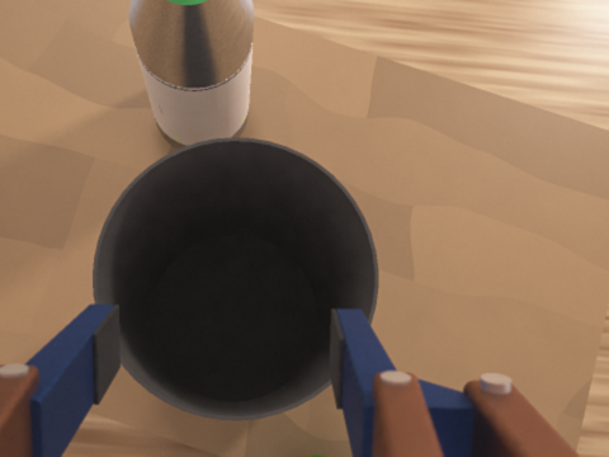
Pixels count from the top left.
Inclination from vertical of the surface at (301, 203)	1 degree
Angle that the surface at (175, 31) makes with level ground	67 degrees
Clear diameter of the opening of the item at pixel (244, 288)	9.4 cm
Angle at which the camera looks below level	76 degrees
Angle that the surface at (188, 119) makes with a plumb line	0 degrees
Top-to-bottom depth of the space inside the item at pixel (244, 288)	14.2 cm
